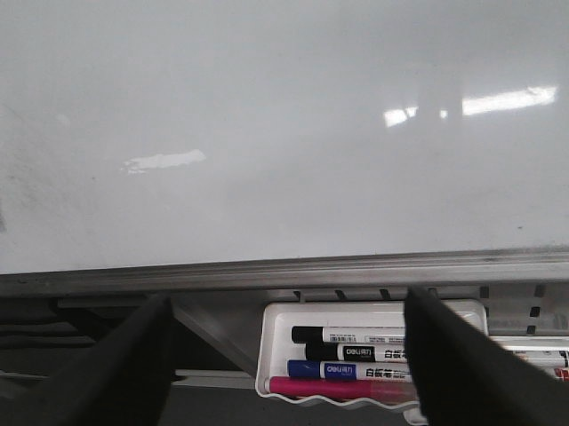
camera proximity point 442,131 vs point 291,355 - Point 442,131.
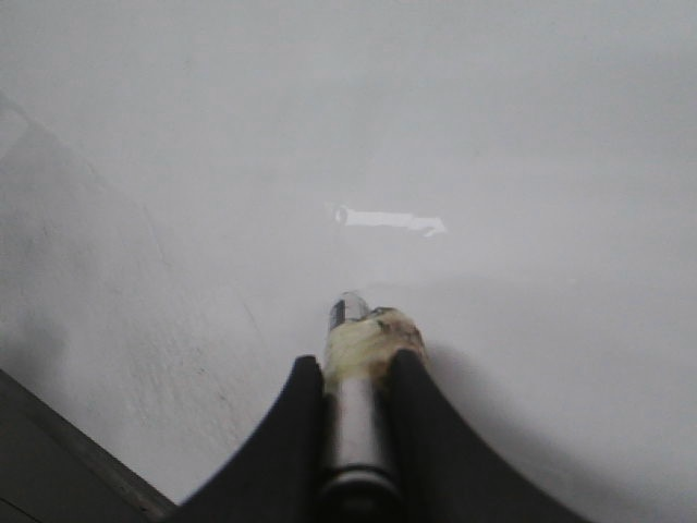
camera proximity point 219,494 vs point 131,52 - Point 219,494.
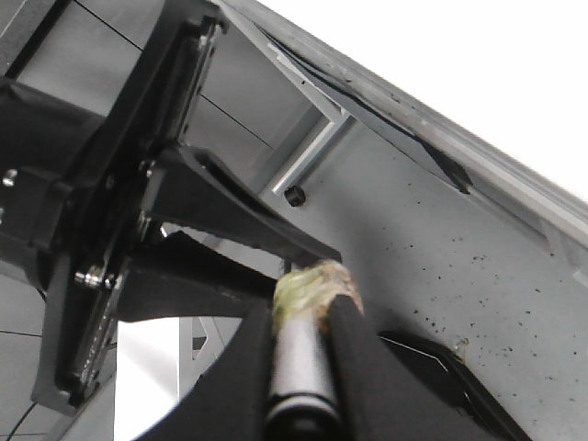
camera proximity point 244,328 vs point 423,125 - Point 244,328.
